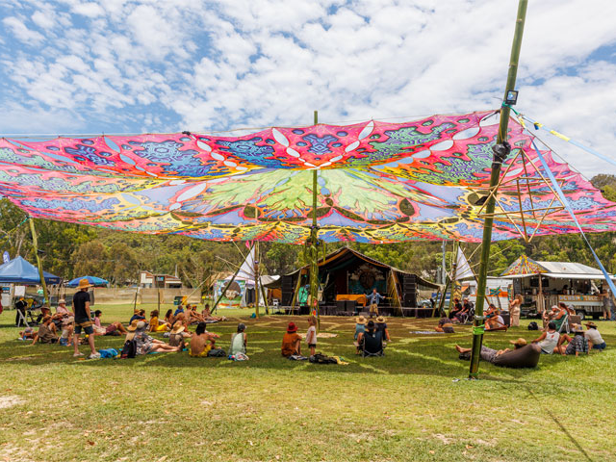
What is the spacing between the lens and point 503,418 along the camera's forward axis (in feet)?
16.8

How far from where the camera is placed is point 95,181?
11.2 m

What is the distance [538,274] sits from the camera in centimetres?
2588

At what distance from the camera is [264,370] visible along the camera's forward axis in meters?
8.25

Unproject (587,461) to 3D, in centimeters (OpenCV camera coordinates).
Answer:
(255, 210, 380)

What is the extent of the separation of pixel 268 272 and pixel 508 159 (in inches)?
2030

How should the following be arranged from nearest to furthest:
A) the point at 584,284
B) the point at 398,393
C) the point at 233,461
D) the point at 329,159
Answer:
the point at 233,461 → the point at 398,393 → the point at 329,159 → the point at 584,284

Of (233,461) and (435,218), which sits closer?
(233,461)

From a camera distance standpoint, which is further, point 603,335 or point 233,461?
point 603,335

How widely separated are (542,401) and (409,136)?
4970mm

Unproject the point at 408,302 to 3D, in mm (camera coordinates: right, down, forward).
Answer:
(6183, 4399, 25925)

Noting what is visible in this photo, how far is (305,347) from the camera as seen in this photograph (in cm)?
1103

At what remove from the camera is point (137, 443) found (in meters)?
4.32

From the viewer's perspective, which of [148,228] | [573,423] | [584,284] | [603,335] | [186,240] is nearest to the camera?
[573,423]

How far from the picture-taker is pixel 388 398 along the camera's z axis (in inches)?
237

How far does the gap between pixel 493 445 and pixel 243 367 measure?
5.42 m

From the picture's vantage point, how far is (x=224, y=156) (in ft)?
30.9

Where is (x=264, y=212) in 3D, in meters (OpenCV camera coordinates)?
(-1.69, -0.73, 16.59)

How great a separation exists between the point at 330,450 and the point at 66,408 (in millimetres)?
3624

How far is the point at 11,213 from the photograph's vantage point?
43.8 m

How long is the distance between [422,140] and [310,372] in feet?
16.4

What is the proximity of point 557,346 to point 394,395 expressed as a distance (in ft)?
21.8

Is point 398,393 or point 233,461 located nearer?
point 233,461
